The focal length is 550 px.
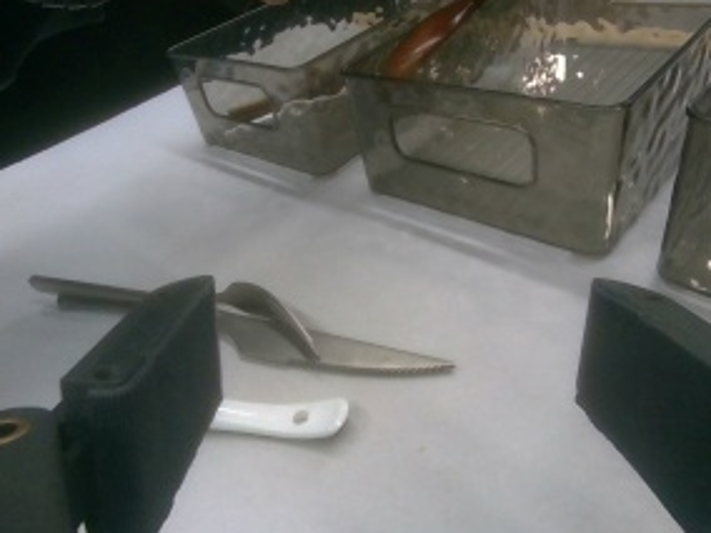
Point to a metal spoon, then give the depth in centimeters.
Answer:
(264, 311), 26.0 centimeters

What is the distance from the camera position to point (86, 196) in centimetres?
42.0

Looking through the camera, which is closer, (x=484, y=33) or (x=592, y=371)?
(x=592, y=371)

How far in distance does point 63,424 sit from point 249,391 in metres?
0.17

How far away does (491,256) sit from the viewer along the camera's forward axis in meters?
0.27

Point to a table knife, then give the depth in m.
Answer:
(346, 346), 0.240 m

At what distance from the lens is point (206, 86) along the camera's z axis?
15.56 inches

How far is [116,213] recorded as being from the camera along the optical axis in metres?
0.39

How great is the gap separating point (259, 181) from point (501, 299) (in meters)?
0.20

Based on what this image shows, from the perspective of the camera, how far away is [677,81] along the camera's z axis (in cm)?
24.2

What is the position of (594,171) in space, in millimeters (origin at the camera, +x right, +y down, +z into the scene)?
(100, -40, 229)

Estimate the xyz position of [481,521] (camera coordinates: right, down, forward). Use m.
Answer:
(0.041, 0.082, 0.174)

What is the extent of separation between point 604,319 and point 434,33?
0.960 feet

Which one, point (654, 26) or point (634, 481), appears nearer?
point (634, 481)

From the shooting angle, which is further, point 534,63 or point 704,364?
point 534,63

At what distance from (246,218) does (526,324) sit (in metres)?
0.19

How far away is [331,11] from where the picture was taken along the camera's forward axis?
50.9 centimetres

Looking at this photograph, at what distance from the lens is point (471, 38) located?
1.275ft

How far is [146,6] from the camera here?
111.3 cm
